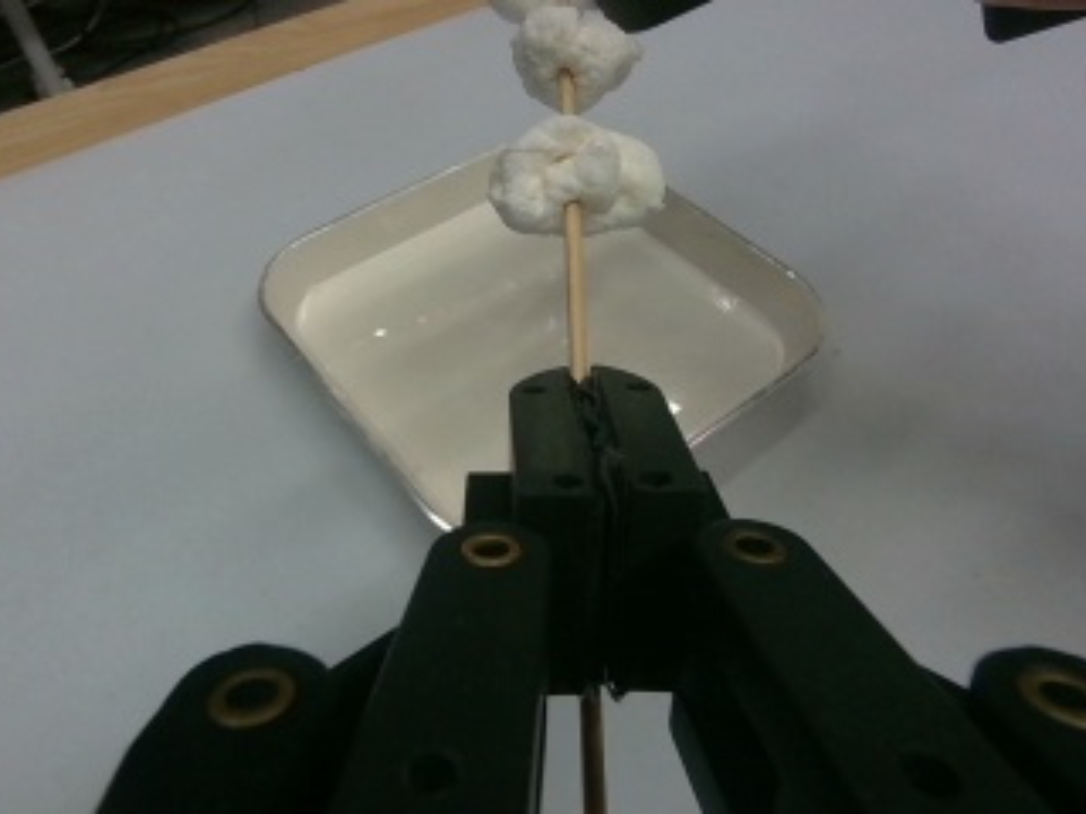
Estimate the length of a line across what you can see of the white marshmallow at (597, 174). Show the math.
True span ≈ 2.3 cm
Edges: (493, 174), (660, 174)
Span in pixels = 660 - 493 = 167 px
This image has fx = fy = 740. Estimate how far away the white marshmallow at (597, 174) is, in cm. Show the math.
Depth = focal length · true span / span in pixels = 740 · 2.3 / 167 = 10.2 cm
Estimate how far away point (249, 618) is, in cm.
19.9
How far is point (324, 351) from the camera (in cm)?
25.5
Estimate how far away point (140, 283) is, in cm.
28.1
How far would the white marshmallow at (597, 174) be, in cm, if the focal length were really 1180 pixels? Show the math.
Depth = focal length · true span / span in pixels = 1180 · 2.3 / 167 = 16.3 cm
